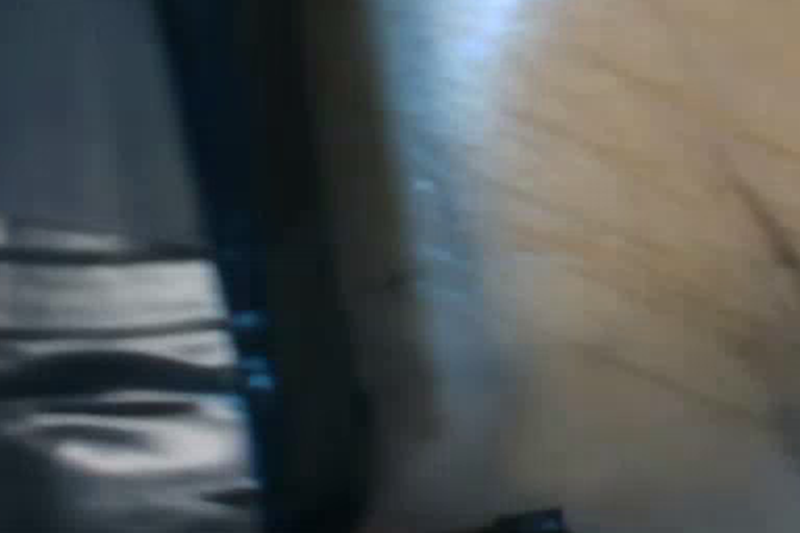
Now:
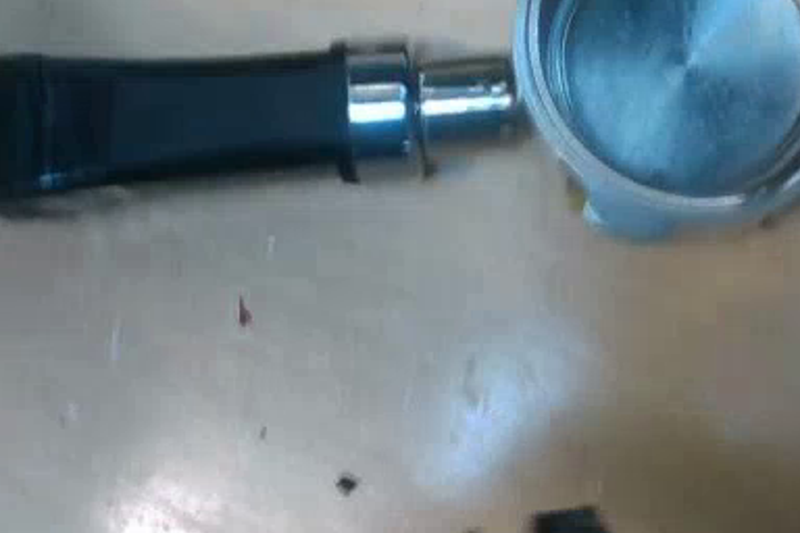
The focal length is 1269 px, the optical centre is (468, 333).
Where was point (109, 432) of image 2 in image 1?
out of view
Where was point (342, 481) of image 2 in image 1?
out of view
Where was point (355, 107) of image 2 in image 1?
out of view
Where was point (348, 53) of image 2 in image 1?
out of view
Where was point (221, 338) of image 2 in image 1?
out of view
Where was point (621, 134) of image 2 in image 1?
out of view
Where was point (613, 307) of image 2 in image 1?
out of view
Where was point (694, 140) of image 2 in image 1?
out of view
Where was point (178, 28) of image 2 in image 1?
out of view
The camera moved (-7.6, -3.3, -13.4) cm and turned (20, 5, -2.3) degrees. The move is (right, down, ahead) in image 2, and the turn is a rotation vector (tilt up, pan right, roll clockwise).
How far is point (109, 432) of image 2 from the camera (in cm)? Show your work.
In image 1: out of view, so can't triangulate
Depth ≈ 25.4 cm
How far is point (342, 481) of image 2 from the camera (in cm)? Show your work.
In image 1: out of view, so can't triangulate
Depth ≈ 24.9 cm
